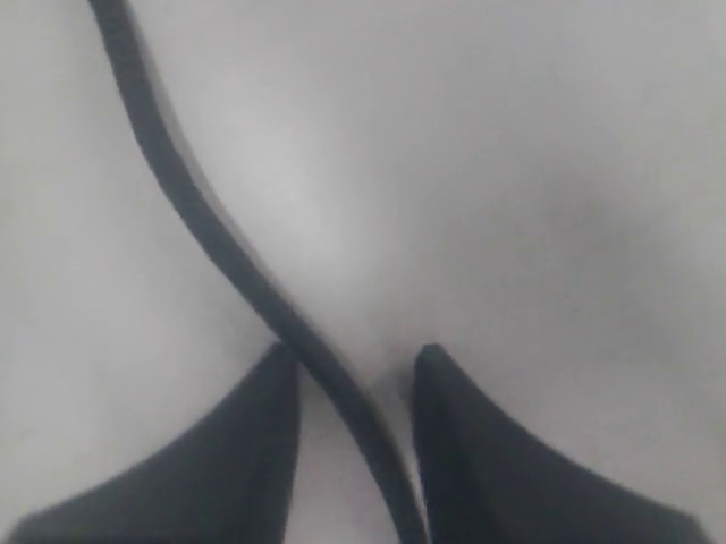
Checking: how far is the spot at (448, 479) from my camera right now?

Roughly 85 millimeters.

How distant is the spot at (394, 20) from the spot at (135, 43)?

Roughly 53 millimeters.

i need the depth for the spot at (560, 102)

Roughly 111 millimeters.

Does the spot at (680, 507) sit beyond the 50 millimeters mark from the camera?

Yes.

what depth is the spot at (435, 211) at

Roughly 116 millimeters.

